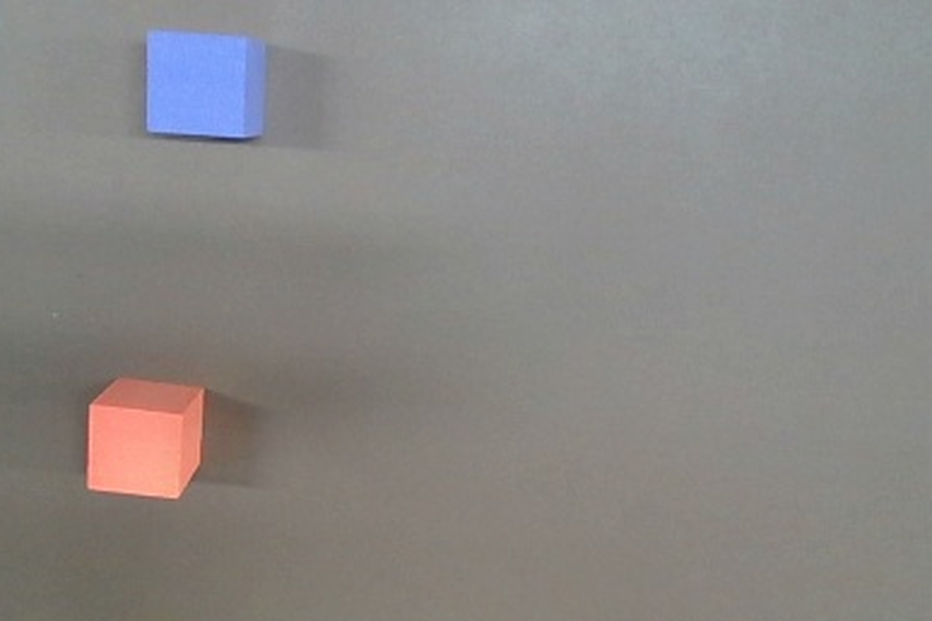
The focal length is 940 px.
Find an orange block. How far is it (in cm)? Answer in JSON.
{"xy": [145, 439], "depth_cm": 61.4}
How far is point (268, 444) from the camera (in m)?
0.677
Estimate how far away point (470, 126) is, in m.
0.619
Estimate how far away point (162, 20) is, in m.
0.609
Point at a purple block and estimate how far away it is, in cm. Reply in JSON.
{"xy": [205, 85], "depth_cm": 56.0}
